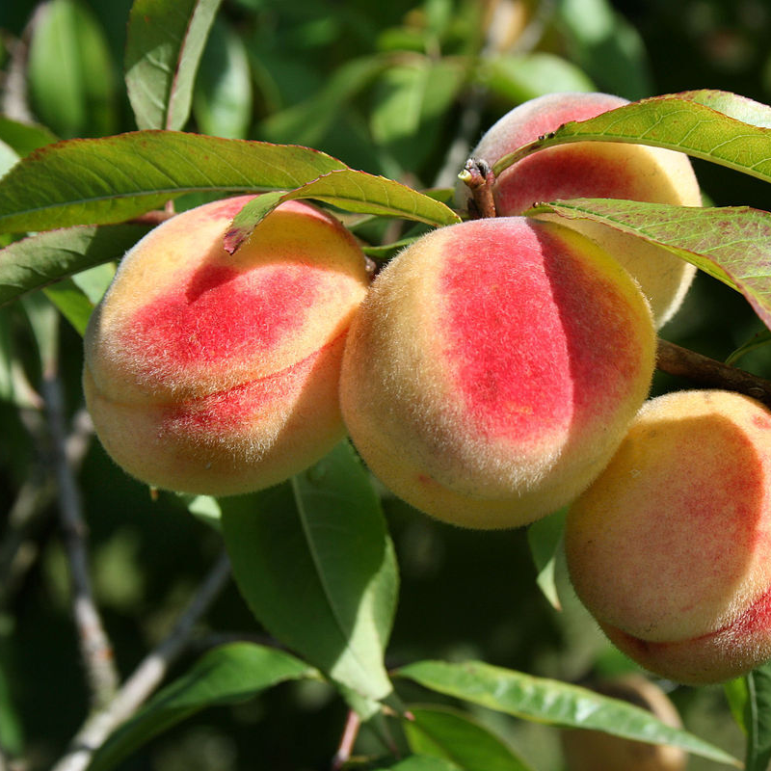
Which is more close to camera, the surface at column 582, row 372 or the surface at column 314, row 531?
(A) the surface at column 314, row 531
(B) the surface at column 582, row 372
B
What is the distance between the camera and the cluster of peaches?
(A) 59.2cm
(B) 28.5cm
B
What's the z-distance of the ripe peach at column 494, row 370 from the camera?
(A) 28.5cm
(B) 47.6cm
A
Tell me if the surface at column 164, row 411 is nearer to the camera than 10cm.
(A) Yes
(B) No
B
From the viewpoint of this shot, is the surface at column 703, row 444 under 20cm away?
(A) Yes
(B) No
B
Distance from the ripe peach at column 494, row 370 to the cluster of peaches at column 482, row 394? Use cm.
0.5cm
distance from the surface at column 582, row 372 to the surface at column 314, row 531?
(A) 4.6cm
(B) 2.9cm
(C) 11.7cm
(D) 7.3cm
C
